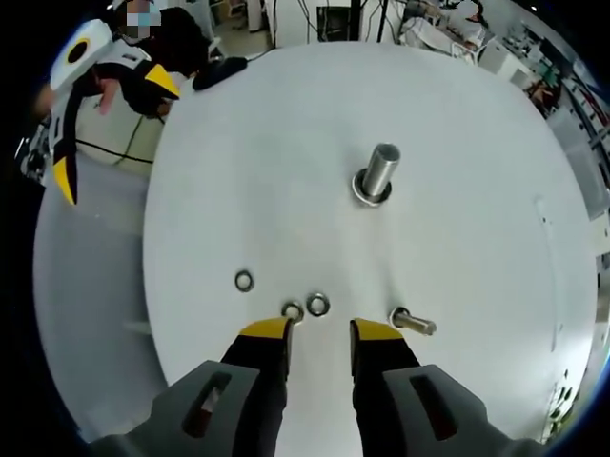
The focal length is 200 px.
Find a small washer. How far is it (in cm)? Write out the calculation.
Location: (315, 297)
Opposite edges: (306, 304), (330, 304)
Apparent size = 330 − 306 = 24 px
True size ≈ 1.9 cm
Depth = focal length × true size ÷ apparent size = 200 × 1.9 ÷ 24 = 15.8 cm
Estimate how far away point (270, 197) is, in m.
0.186
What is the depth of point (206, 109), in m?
0.235
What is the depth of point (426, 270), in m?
0.160
